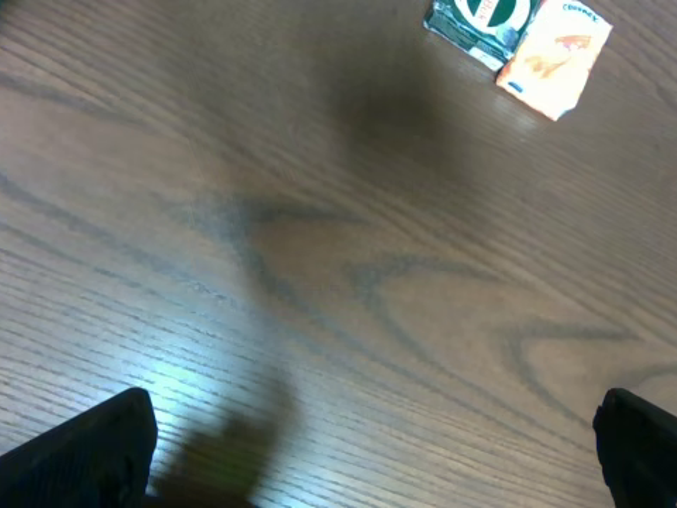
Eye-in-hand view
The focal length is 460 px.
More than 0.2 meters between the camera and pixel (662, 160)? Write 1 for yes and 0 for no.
1
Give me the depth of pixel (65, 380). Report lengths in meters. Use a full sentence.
In camera coordinates, pixel (65, 380) has a depth of 0.252 meters.
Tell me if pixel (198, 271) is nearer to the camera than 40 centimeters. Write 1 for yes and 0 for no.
1
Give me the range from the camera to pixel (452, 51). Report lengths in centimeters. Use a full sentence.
In camera coordinates, pixel (452, 51) has a depth of 30.7 centimeters.
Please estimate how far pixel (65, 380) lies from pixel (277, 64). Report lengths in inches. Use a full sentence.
Measured point to point, pixel (65, 380) and pixel (277, 64) are 8.5 inches apart.
